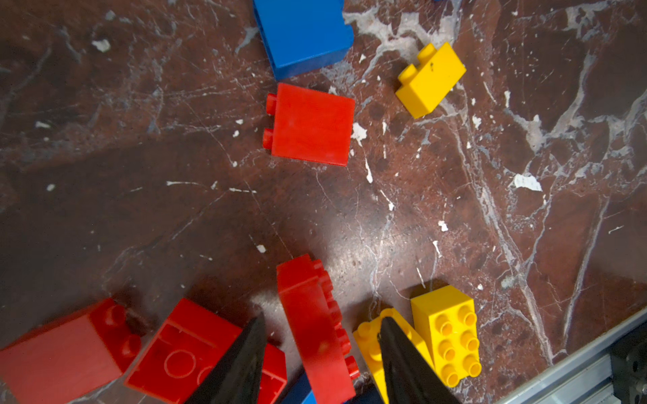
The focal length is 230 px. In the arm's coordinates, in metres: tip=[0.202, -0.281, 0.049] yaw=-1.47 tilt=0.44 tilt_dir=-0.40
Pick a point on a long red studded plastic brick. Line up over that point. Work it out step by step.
Long red studded plastic brick: at (311, 350)
Where the gripper would land: (316, 319)
Gap right in the image ≈ -0.001 m
Gap up in the image ≈ -0.013 m
Image right, in the arm's axes = (cos(yaw), sin(yaw)) = (cos(-1.47), sin(-1.47)) = (0.101, -0.995)
Image up, in the arm's axes = (-sin(yaw), cos(yaw)) = (0.995, 0.101)
Move = gap right × image right + gap up × image up = -0.001 × (0.101, -0.995) + (-0.013) × (0.995, 0.101) = (-0.013, 0.000) m
New position = tip + move = (0.202, -0.281) + (-0.013, 0.000) = (0.189, -0.281) m
Distance to move = √((-0.013)² + 0.000²) = 0.013 m
Lined up before moving (within 0.02 m)? 0.013 < 0.02, so yes
